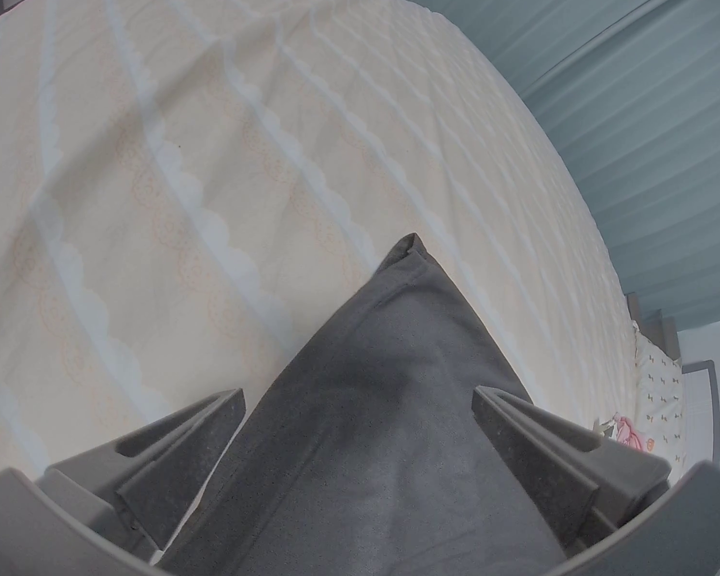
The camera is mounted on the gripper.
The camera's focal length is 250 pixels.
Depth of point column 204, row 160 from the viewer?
Approximately 124 mm.
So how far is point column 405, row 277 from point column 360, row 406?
Around 86 mm, point to point.
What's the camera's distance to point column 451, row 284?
About 186 mm from the camera.
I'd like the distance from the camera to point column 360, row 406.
It's 134 mm away.
